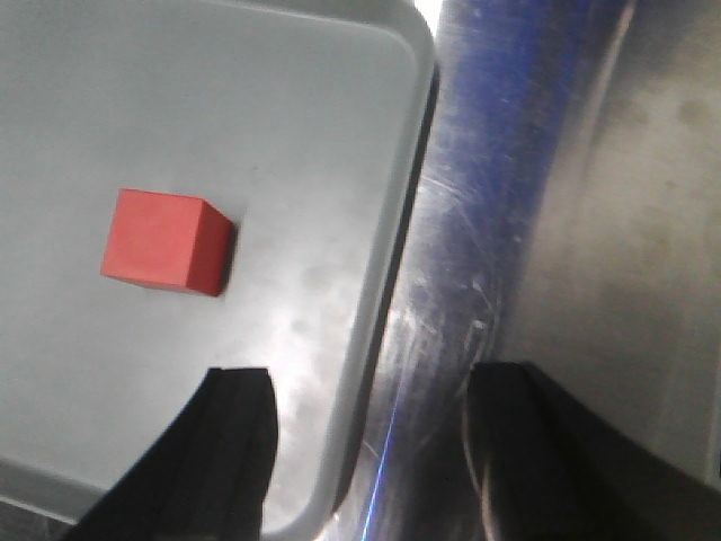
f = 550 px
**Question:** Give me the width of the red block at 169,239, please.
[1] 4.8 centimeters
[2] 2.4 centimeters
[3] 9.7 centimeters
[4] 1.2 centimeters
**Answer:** 1

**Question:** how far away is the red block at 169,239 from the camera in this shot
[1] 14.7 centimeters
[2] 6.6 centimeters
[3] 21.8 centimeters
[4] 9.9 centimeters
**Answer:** 3

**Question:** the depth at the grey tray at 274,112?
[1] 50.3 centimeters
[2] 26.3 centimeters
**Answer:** 2

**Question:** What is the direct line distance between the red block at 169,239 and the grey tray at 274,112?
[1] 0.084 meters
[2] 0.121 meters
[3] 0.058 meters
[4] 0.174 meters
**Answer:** 1

